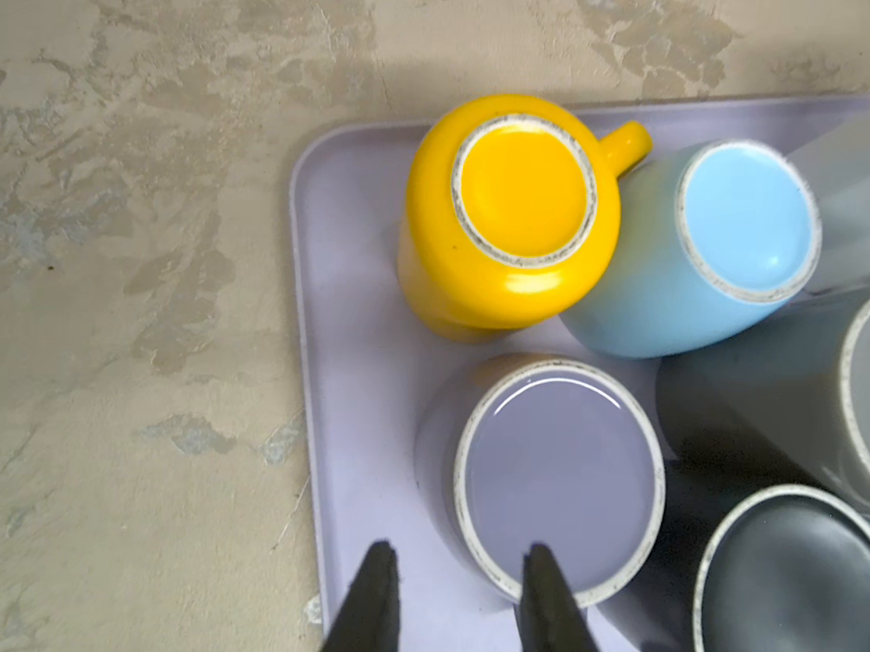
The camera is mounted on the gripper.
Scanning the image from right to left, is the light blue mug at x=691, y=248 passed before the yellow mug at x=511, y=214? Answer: yes
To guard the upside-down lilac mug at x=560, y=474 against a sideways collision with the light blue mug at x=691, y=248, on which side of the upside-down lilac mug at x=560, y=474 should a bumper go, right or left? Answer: right
